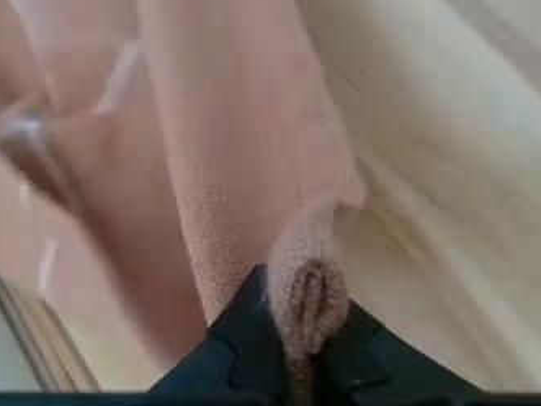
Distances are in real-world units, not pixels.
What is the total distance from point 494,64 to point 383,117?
0.034 meters

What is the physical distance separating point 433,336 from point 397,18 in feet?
0.321

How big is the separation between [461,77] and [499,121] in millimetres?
16

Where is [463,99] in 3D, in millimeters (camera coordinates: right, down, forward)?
(55, -30, 155)

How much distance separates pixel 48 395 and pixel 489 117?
0.476ft

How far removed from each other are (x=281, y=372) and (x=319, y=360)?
0.010 metres

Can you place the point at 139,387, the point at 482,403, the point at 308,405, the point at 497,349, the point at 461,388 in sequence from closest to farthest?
the point at 482,403, the point at 461,388, the point at 308,405, the point at 497,349, the point at 139,387

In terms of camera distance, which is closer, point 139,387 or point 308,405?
point 308,405

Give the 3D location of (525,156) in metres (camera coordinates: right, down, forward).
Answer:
(0.069, -0.013, 0.149)

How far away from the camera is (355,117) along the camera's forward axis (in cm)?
17.2

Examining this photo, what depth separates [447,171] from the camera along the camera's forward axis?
16.0 centimetres

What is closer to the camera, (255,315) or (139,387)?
(255,315)

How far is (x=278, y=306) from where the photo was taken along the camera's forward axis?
0.271 ft

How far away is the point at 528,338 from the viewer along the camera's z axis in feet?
0.508

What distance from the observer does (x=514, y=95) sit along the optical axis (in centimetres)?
14.9

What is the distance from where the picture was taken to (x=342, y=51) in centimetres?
17.1

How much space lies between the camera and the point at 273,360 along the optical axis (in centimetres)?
6.6

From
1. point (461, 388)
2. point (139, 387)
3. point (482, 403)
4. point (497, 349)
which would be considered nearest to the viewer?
point (482, 403)

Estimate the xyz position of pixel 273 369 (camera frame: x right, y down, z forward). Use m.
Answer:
(0.000, 0.020, 0.064)

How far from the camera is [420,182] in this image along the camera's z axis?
164mm

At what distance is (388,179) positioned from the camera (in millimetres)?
169

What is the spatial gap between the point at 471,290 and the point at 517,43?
71 millimetres

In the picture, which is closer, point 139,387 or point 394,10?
point 394,10
